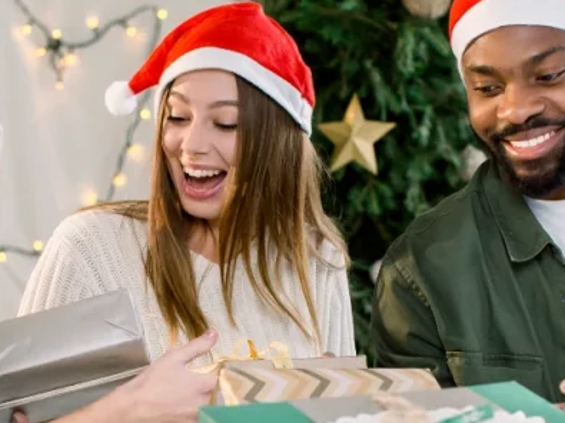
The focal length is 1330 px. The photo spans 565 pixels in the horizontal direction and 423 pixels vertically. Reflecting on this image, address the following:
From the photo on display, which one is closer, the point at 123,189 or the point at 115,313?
the point at 115,313

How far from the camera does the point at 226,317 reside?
2.38 m

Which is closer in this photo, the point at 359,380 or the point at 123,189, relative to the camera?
the point at 359,380

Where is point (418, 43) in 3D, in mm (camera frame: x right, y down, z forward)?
(329, -411, 3368)

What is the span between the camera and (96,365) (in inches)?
78.5

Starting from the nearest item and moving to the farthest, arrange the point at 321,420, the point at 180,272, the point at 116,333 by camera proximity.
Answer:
the point at 321,420
the point at 116,333
the point at 180,272

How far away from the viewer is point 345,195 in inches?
138

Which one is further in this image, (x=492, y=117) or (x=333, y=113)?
(x=333, y=113)

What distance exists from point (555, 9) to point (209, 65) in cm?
68

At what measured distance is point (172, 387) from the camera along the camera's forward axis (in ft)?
5.97

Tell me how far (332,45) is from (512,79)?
124 centimetres

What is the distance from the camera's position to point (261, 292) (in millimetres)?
2421

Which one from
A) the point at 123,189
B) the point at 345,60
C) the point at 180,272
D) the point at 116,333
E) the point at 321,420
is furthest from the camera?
the point at 123,189

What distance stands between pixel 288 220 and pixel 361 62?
3.14ft

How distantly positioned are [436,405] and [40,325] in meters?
0.72

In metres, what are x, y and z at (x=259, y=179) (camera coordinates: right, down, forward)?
(-0.04, -0.06, 2.54)

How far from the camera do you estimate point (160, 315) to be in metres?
2.36

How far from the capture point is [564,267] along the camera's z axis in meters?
2.19

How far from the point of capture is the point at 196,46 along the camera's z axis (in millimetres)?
2629

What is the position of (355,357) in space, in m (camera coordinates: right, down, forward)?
(0.10, 0.20, 1.86)

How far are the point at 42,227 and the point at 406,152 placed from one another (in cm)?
153

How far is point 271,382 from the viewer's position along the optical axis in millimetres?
1708

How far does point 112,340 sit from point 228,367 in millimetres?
294
